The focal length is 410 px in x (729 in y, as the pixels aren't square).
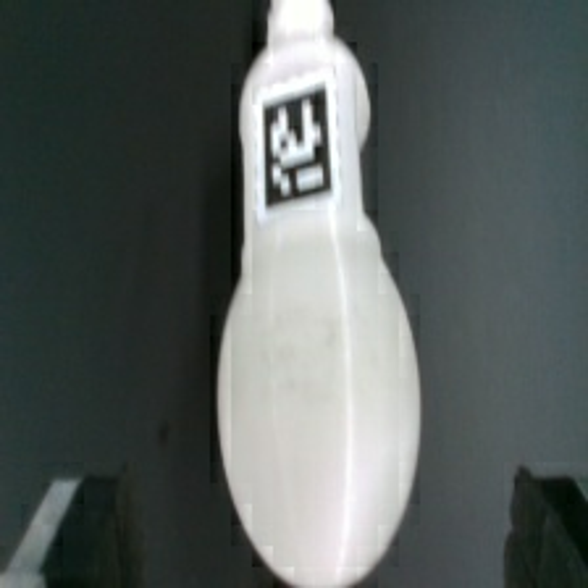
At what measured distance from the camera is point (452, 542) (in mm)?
154

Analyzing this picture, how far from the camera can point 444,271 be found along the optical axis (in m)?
0.16

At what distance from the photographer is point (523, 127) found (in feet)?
0.55

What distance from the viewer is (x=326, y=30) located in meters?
0.12

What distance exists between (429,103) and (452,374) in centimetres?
6.1

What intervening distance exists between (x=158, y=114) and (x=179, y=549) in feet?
0.30

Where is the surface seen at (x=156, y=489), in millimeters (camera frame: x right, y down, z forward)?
(-51, 41, 150)

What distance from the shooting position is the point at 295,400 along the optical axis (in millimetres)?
105

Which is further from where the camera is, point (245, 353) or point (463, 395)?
point (463, 395)

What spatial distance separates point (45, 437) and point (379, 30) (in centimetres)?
15.3

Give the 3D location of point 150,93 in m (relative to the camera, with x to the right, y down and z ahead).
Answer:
(-0.057, -0.043, 0.161)

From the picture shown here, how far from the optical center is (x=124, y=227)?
0.515 ft

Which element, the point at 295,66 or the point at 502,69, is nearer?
the point at 295,66

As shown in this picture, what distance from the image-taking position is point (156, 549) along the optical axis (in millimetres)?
149

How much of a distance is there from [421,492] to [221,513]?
7.4 centimetres

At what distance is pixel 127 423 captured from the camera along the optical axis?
152 millimetres

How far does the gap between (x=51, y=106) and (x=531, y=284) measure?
189mm

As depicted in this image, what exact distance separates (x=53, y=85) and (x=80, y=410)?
0.07 metres

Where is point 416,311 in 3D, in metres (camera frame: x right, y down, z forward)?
(0.046, 0.005, 0.160)

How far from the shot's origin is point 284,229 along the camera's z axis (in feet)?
0.36

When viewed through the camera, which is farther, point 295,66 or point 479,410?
point 479,410
